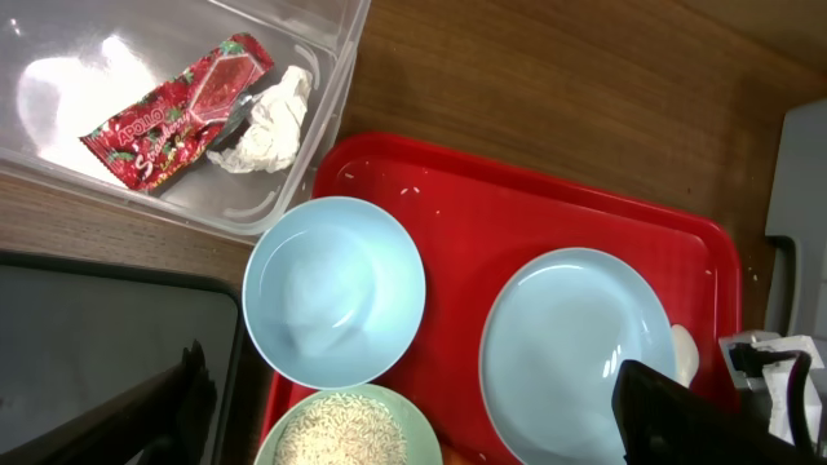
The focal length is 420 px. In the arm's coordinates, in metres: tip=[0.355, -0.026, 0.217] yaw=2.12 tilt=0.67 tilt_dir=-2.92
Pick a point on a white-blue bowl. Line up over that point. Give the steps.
White-blue bowl: pixel (334, 291)
Spot straight below the gripper: (336, 328)
Offset right in the picture ≈ -0.002 m
Offset up in the picture ≈ 0.027 m
Picture right, in the arm's axes = (cos(yaw), sin(yaw)) = (cos(2.12), sin(2.12)) = (-0.522, 0.853)
Picture up, in the arm's axes = (-sin(yaw), cos(yaw)) = (-0.853, -0.522)
Move = offset right × picture right + offset up × picture up = -0.002 × (-0.522, 0.853) + 0.027 × (-0.853, -0.522) = (-0.022, -0.016) m
Target = tip + move = (0.355, -0.026) + (-0.022, -0.016) = (0.333, -0.042) m
Distance to move = √((-0.022)² + (-0.016)²) = 0.027 m
Lined up before moving (within 0.02 m)? 0.027 ≥ 0.02, so no
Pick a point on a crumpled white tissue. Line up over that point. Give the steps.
Crumpled white tissue: pixel (265, 123)
Spot straight below the gripper: (336, 328)
Offset right in the picture ≈ -0.057 m
Offset up in the picture ≈ 0.141 m
Picture right, in the arm's axes = (cos(yaw), sin(yaw)) = (cos(2.12), sin(2.12)) = (-0.522, 0.853)
Picture up, in the arm's axes = (-sin(yaw), cos(yaw)) = (-0.853, -0.522)
Move = offset right × picture right + offset up × picture up = -0.057 × (-0.522, 0.853) + 0.141 × (-0.853, -0.522) = (-0.091, -0.122) m
Target = tip + move = (0.355, -0.026) + (-0.091, -0.122) = (0.264, -0.148) m
Distance to move = √((-0.091)² + (-0.122)²) = 0.152 m
Lined up before moving (within 0.02 m)? 0.152 ≥ 0.02, so no
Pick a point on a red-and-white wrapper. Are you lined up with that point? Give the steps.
Red-and-white wrapper: pixel (182, 109)
Spot straight below the gripper: (336, 328)
Offset right in the picture ≈ -0.114 m
Offset up in the picture ≈ 0.151 m
Picture right, in the arm's axes = (cos(yaw), sin(yaw)) = (cos(2.12), sin(2.12)) = (-0.522, 0.853)
Picture up, in the arm's axes = (-sin(yaw), cos(yaw)) = (-0.853, -0.522)
Move = offset right × picture right + offset up × picture up = -0.114 × (-0.522, 0.853) + 0.151 × (-0.853, -0.522) = (-0.069, -0.176) m
Target = tip + move = (0.355, -0.026) + (-0.069, -0.176) = (0.286, -0.202) m
Distance to move = √((-0.069)² + (-0.176)²) = 0.189 m
Lined up (within 0.02 m)? 0.189 ≥ 0.02, so no
